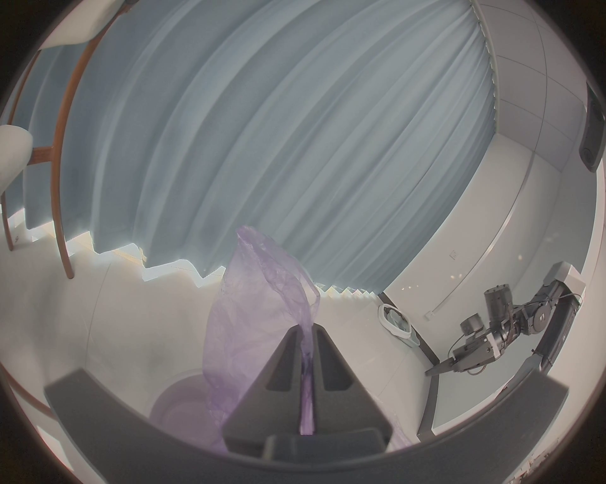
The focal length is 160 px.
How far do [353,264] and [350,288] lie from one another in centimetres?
35.4

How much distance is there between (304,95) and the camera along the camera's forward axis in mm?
359

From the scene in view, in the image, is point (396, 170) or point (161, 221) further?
point (396, 170)

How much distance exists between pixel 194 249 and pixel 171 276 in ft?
0.539

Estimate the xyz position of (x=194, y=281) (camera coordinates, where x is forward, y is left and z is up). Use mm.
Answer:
(590, 447, -157)

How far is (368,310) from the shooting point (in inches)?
52.42

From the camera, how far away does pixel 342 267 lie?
0.998m

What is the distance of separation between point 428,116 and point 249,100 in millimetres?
858

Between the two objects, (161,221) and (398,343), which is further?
(398,343)

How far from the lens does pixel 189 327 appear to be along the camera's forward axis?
437mm

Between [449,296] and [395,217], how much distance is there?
1.216m

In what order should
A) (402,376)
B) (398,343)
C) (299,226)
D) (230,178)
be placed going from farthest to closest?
(398,343) > (402,376) > (299,226) > (230,178)

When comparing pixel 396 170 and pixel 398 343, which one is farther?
pixel 398 343

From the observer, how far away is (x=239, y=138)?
400 millimetres

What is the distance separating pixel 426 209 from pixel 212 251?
136.1 cm

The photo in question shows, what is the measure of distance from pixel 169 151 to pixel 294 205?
41.7 centimetres

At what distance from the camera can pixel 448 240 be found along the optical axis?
1.375m

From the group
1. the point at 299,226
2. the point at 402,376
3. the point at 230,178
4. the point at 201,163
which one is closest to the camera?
the point at 201,163

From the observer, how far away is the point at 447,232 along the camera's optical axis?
54.55 inches

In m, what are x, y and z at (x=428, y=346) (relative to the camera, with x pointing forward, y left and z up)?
(1.240, -1.280, -1.058)

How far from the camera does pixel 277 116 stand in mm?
384

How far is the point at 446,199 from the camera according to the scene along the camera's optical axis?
1.112 meters

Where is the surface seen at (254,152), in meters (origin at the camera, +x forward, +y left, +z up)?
(0.415, 0.137, 0.258)
